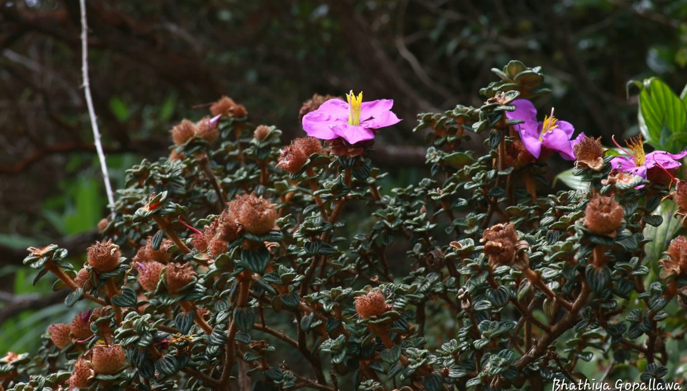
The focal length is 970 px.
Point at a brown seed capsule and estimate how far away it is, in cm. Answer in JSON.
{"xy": [603, 215], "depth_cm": 36.7}
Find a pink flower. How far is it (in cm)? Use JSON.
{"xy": [349, 119], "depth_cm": 44.4}
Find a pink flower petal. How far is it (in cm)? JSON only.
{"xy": [326, 119], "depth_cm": 45.4}
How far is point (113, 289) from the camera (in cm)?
43.1
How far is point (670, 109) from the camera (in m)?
0.57
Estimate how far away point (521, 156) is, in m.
0.47
